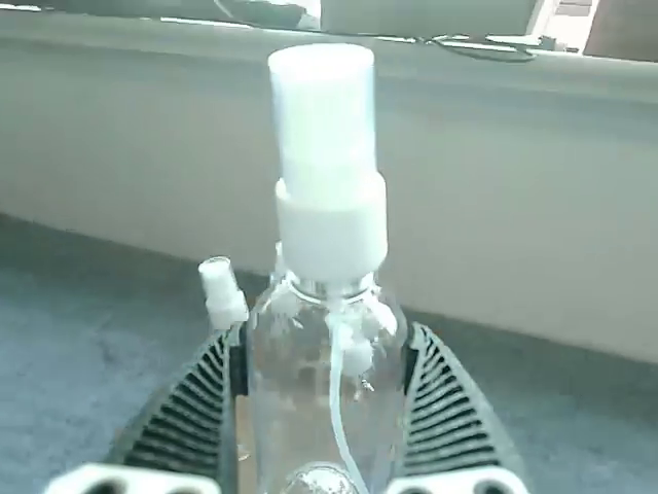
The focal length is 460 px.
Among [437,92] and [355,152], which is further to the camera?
[437,92]

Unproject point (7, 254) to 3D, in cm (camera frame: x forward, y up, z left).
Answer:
(53.8, -0.8, 38.7)

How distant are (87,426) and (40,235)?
1.200 feet

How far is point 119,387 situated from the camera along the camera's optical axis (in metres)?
0.360

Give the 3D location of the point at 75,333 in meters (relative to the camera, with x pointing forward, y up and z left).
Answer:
(0.419, -0.078, 0.239)

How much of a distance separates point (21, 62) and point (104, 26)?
14.1 centimetres

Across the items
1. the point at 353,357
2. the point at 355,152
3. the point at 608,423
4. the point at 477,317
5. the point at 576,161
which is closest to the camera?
the point at 355,152

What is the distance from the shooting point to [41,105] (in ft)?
1.868

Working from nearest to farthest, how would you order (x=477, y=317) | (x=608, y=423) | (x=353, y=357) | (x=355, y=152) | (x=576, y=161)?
(x=355, y=152), (x=353, y=357), (x=608, y=423), (x=576, y=161), (x=477, y=317)

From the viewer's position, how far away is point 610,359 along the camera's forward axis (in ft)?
1.469

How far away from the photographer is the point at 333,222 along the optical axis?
0.090 metres

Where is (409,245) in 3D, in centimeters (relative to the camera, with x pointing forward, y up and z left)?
(49.6, 0.2, -7.3)

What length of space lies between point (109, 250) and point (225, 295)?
37.5cm

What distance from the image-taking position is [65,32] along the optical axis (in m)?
0.518

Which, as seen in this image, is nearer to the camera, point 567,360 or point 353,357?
point 353,357

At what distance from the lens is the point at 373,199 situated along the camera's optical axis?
0.301 feet

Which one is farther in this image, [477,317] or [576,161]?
[477,317]

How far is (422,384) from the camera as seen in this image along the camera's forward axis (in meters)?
0.102

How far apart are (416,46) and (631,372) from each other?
1.172ft

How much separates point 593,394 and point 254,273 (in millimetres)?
376

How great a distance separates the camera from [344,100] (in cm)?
7.9

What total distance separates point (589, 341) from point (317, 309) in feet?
1.489

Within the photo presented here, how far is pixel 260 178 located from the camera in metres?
0.517
